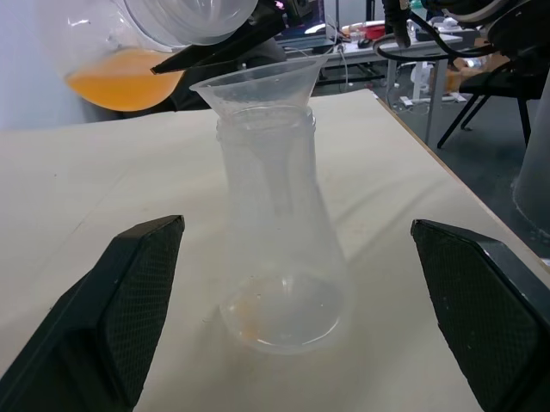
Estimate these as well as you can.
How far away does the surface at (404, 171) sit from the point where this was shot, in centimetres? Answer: 38.2
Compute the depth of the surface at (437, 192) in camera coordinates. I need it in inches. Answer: 13.2
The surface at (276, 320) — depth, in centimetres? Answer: 21.4
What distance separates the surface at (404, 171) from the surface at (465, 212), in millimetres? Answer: 96
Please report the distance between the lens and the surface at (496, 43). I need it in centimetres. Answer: 29.2
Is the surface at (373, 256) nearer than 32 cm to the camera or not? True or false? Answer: True.
